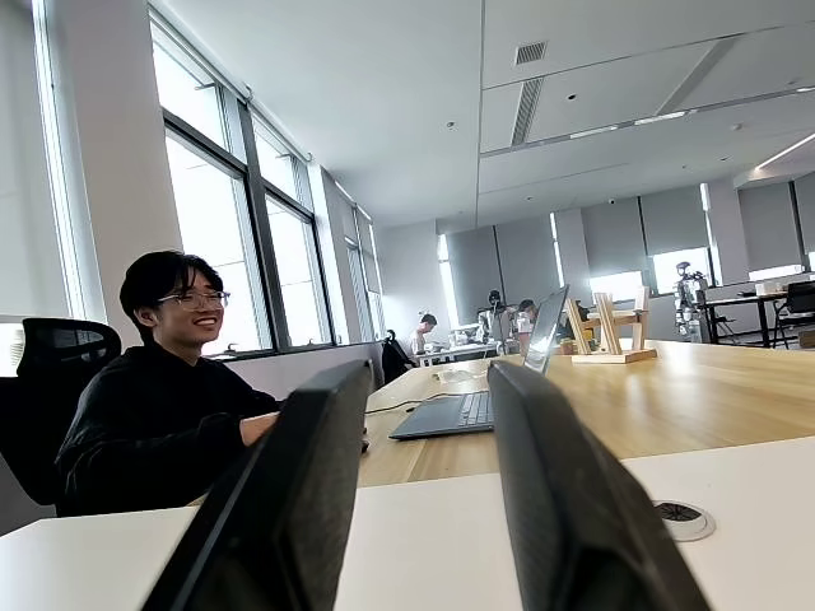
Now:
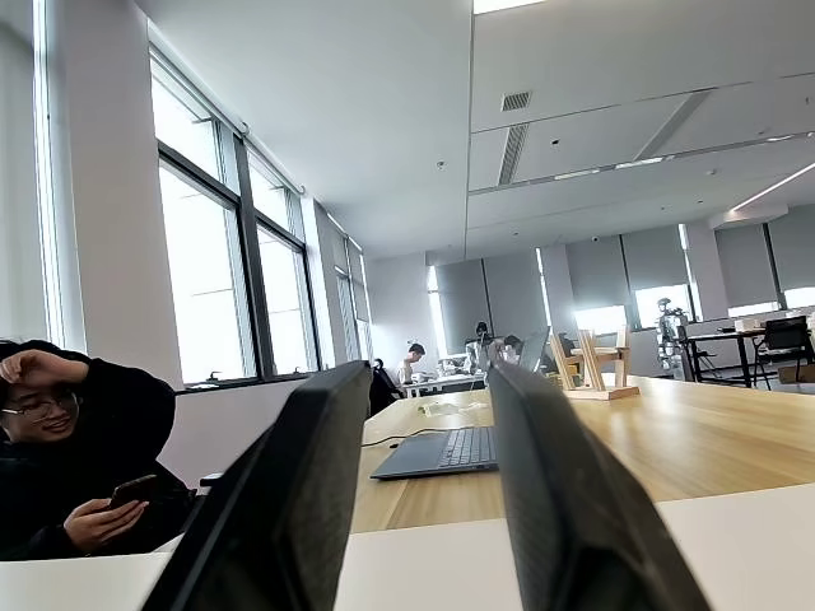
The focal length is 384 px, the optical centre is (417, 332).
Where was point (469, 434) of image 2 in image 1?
[484, 398]
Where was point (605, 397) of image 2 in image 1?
[622, 361]
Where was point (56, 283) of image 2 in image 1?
[72, 256]
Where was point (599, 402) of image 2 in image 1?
[615, 366]
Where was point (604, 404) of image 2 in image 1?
[620, 367]
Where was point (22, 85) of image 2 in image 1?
[24, 56]
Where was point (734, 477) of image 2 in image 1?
[754, 431]
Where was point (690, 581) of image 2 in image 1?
on the gripper
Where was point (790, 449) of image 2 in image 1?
[812, 404]
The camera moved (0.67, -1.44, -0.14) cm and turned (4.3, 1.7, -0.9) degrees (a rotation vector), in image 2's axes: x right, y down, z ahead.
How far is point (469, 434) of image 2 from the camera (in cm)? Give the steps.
Same point in image 1: (484, 398)
Lens distortion: small
With the camera's turn undone = (484, 398) rotated by (-4.3, -1.7, 0.9) degrees = (472, 429)
Shift in y = 429 − 434 = -5 px, too small to triangulate
Estimated depth ≈ 75.7 cm
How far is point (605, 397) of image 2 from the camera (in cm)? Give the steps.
Same point in image 1: (622, 361)
Lens distortion: small
With the camera's turn undone = (622, 361) rotated by (-4.3, -1.7, 0.9) degrees = (609, 393)
Shift in x = 609 − 605 = 4 px, too small to triangulate
Estimated depth ≈ 94.8 cm
